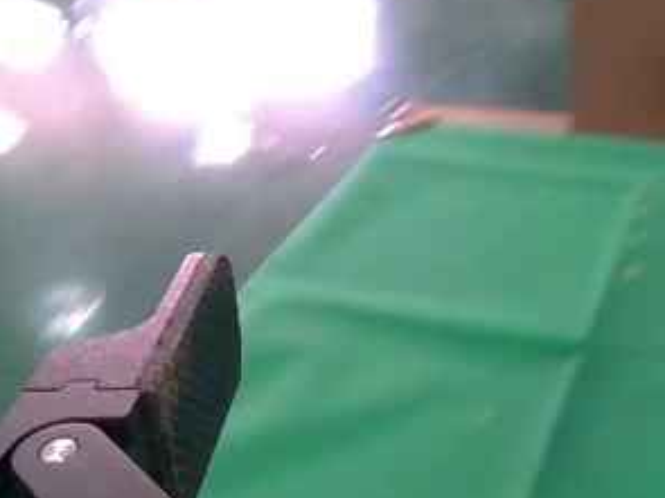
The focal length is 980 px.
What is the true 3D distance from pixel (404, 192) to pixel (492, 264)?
I'd say 6.0 inches.

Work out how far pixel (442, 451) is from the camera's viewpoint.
I'd say 29.3 inches.

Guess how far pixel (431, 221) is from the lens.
Roughly 39.3 inches.

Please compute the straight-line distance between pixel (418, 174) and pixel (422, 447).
Approximately 15.6 inches.

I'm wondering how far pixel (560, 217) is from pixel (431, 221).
Estimated: 5.2 inches.

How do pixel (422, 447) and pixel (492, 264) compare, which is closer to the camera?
Should be pixel (422, 447).

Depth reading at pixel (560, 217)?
39.1 inches from the camera.

